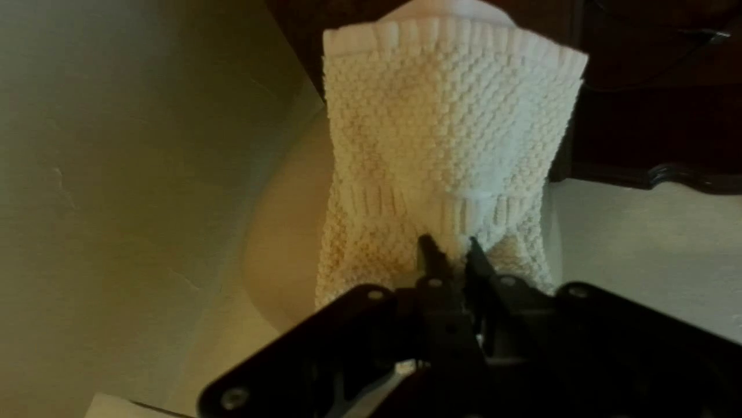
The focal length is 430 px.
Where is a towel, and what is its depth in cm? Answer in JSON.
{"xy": [435, 127], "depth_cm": 14.5}
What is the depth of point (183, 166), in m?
0.50
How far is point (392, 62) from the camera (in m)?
0.14
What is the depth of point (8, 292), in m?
0.35
